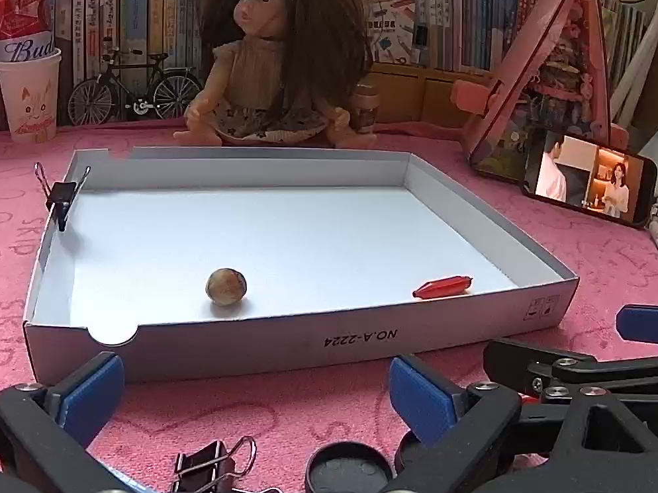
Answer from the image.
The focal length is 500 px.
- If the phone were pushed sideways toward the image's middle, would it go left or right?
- Left.
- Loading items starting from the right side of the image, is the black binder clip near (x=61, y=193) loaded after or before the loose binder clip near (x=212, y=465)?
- After.
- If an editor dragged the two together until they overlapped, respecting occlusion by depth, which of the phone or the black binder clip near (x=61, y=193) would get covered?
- The phone.
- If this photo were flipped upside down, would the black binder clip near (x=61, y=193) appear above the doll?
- Yes.
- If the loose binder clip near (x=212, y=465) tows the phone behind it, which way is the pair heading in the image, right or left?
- Left.
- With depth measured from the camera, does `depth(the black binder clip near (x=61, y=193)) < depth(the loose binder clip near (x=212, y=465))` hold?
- No.
